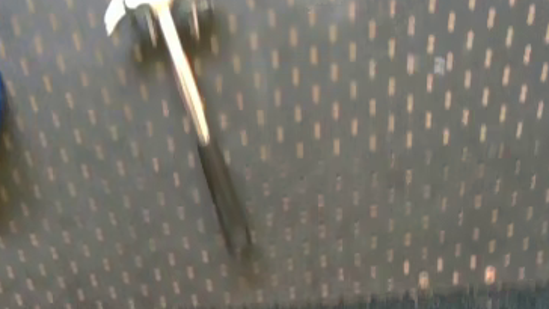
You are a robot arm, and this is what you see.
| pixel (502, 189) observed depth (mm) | 366 |
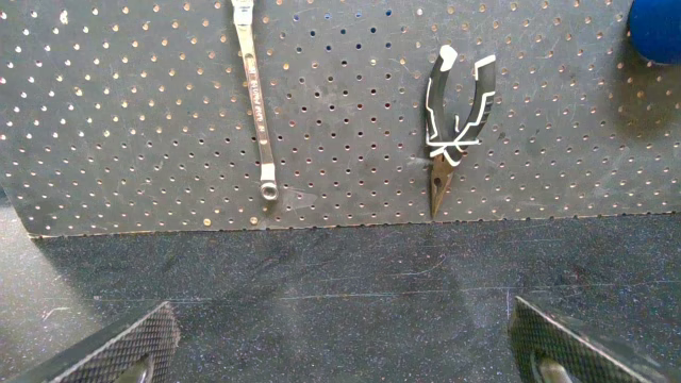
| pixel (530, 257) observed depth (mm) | 322 |
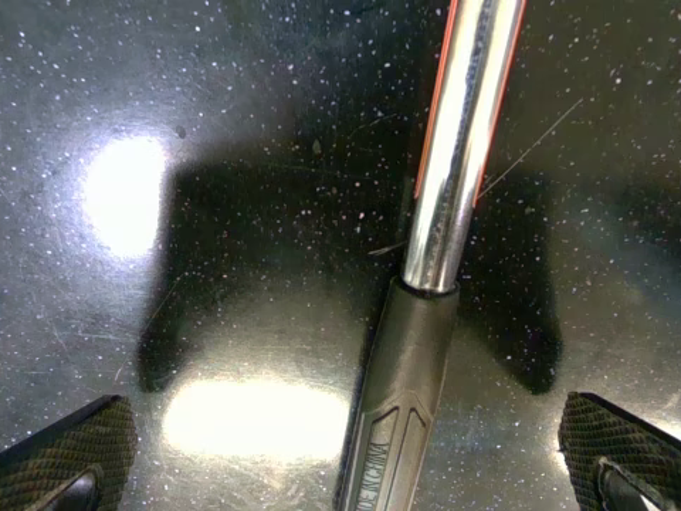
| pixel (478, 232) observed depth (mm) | 88 |
